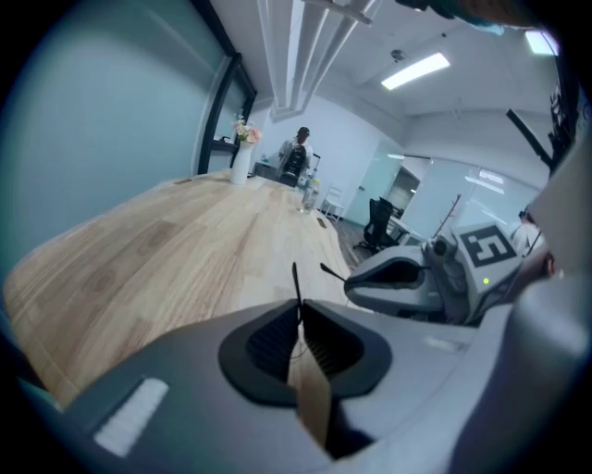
the spot at pixel [369, 241] camera distance (centimetres) ... 256.6
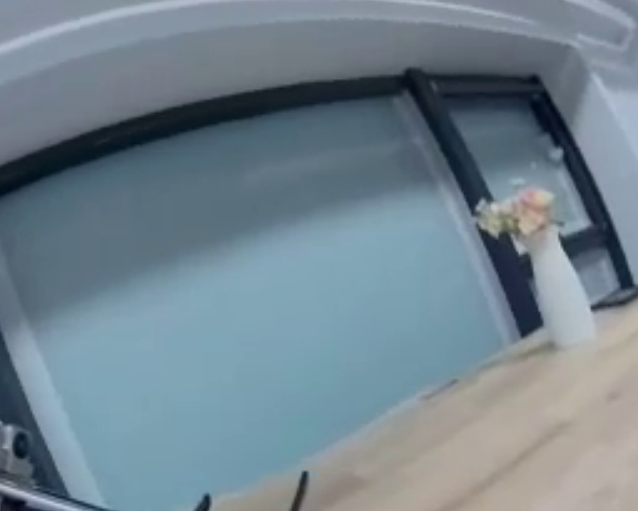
the flower vase at [539, 265] camera distance (centimetres) ... 78.3
